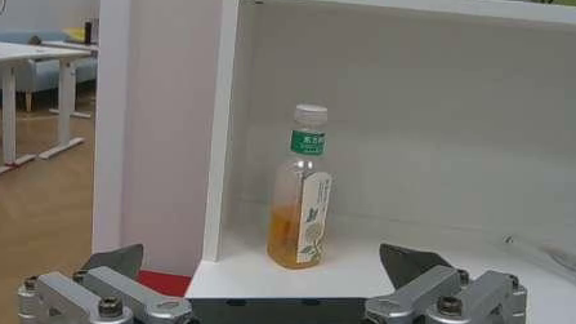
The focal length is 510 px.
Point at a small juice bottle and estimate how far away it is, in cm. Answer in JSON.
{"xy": [302, 182], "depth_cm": 61.4}
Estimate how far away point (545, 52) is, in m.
0.757
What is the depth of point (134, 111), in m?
0.878
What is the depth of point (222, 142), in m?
0.605
